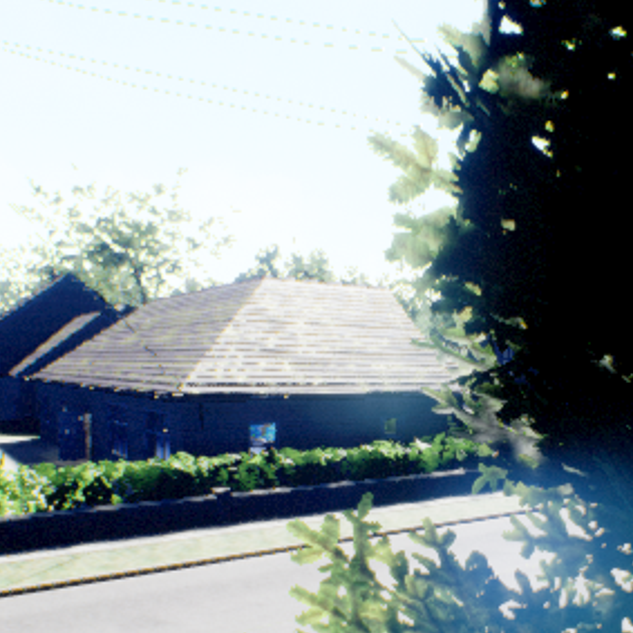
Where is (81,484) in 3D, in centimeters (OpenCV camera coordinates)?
(-596, 451, 1959)

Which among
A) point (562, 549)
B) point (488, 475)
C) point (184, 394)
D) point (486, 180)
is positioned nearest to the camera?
point (486, 180)

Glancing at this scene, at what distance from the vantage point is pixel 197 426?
22791 millimetres

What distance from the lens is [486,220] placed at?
2915mm

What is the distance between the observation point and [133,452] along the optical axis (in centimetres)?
2741

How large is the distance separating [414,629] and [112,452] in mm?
27999

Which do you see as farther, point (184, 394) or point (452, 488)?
point (452, 488)

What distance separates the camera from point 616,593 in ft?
14.6

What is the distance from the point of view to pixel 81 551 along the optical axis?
1697 cm

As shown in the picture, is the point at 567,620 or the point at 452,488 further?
the point at 452,488

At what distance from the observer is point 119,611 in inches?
507

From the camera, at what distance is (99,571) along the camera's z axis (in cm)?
1520

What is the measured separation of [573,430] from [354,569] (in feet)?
4.67

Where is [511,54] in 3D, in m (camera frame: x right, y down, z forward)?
(1.01, -1.29, 3.79)

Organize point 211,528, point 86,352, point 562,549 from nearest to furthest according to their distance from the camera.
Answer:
1. point 562,549
2. point 211,528
3. point 86,352

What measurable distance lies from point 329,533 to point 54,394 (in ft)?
128

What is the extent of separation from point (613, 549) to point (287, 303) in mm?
24388

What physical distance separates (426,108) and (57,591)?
13616 millimetres

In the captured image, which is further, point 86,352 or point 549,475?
point 86,352

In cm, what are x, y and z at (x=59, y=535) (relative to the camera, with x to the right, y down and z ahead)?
(-603, 537, 1792)

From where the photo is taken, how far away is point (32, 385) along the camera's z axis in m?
51.2

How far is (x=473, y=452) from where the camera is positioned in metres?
24.7

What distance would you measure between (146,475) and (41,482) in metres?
2.41
